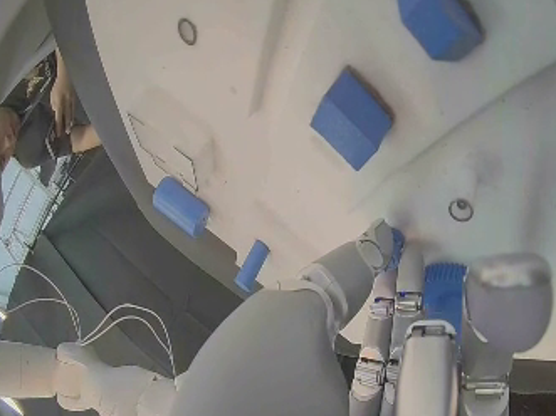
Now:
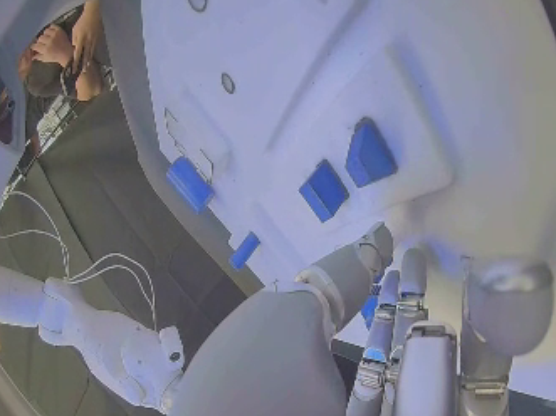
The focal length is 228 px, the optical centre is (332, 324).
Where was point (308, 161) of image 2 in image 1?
[317, 87]
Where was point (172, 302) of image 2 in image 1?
[195, 342]
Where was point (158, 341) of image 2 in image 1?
[176, 390]
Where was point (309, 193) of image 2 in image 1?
[332, 121]
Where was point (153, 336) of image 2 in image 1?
[169, 384]
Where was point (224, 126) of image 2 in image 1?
[197, 106]
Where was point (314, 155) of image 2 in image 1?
[327, 68]
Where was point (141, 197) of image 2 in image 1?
[150, 244]
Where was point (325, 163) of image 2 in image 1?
[348, 72]
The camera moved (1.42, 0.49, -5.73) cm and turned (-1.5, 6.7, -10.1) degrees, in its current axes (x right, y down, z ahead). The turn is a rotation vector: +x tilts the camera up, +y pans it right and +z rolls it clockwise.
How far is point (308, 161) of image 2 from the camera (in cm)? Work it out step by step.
Same point in image 1: (317, 87)
Lens distortion: too large to triangulate
Estimated depth ≈ 12.6 cm
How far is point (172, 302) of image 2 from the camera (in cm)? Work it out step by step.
Same point in image 1: (195, 342)
Lens distortion: too large to triangulate
Estimated depth ≈ 104.0 cm
